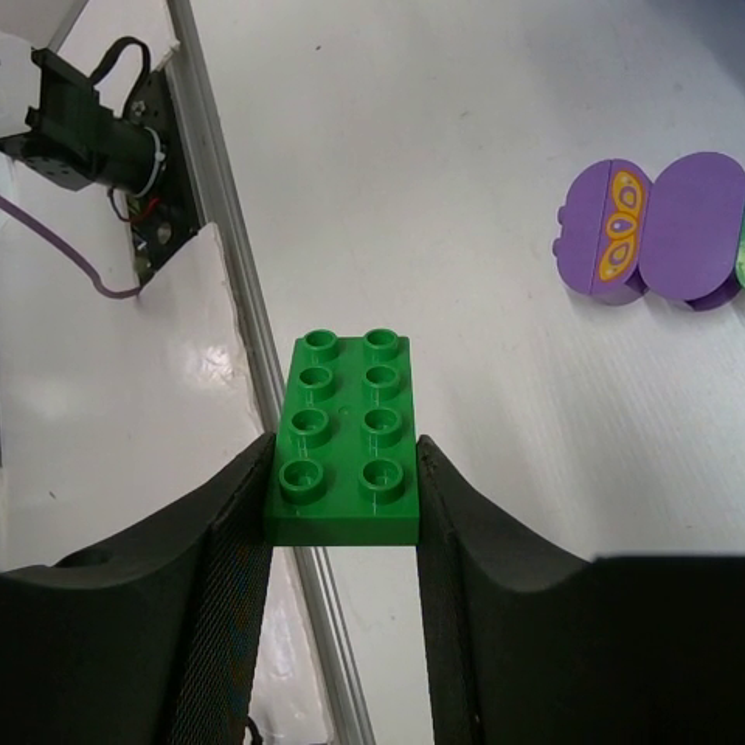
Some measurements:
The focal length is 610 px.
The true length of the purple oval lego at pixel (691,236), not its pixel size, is 0.065 m.
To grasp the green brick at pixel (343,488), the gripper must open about 0.031 m.
